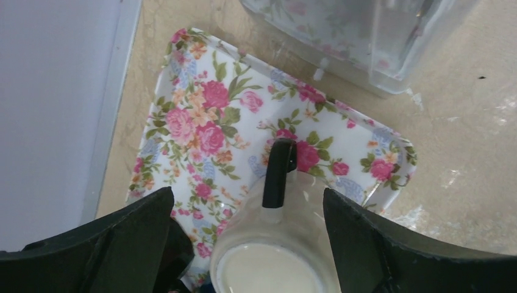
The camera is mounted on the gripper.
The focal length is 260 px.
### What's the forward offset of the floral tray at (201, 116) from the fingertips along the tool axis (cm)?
About 10.1 centimetres.

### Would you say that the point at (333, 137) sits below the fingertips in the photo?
No.

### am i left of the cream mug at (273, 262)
Yes.

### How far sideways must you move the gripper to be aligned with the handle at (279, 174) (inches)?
0.7 inches right.

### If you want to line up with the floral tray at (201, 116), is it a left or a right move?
Left.

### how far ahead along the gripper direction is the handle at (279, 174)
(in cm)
About 1.6 centimetres.

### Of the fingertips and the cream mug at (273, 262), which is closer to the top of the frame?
The fingertips.

